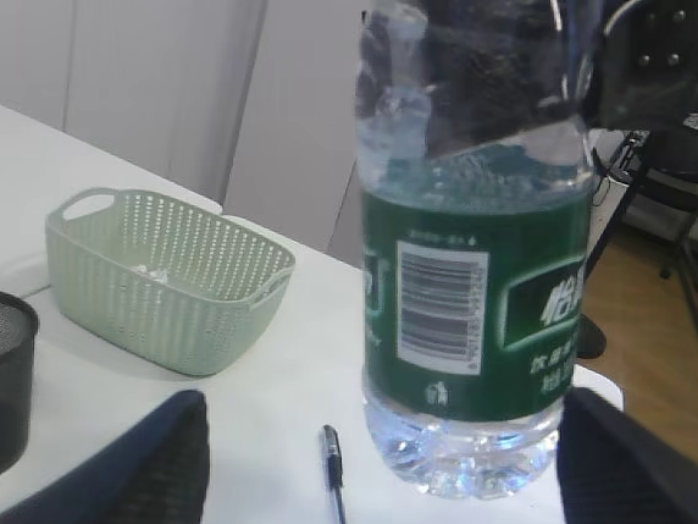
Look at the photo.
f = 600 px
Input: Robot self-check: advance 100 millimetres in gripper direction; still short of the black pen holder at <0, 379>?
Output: yep
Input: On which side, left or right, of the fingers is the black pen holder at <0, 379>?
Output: To bring the tool in line with the black pen holder at <0, 379>, nudge it left.
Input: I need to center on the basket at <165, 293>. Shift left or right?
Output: The basket at <165, 293> is positioned to the gripper's left.
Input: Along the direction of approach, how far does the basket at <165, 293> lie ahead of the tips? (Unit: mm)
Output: The forward distance from the fingertips along the gripper's pointing direction to the basket at <165, 293> is 353 millimetres.
